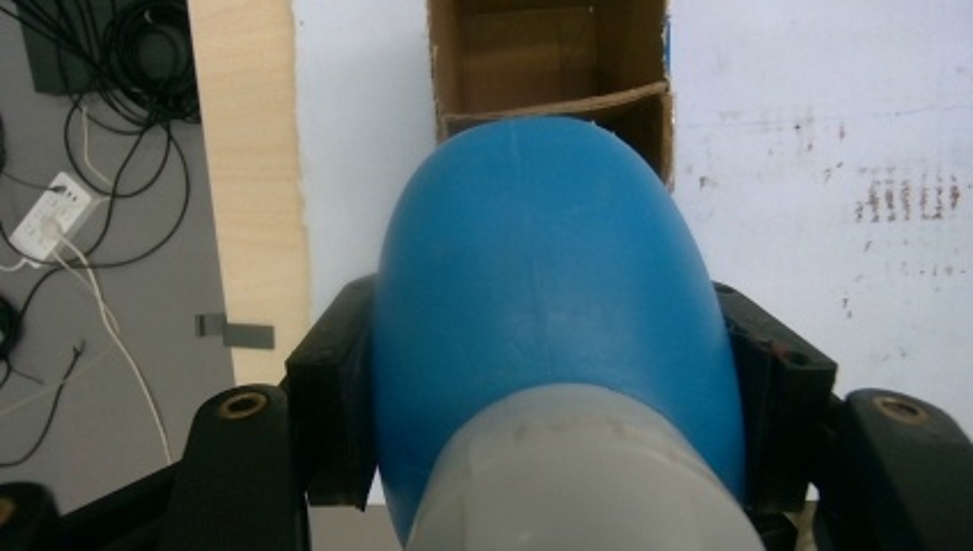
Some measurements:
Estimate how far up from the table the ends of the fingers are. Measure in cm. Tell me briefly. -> The tool tip's height over the table is 27.3 cm.
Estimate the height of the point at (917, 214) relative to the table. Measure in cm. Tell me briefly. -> Measured up from the table, the point at (917, 214) is at 0.0 cm.
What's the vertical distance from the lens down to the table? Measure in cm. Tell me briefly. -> The lens's height over the table is 38.3 cm.
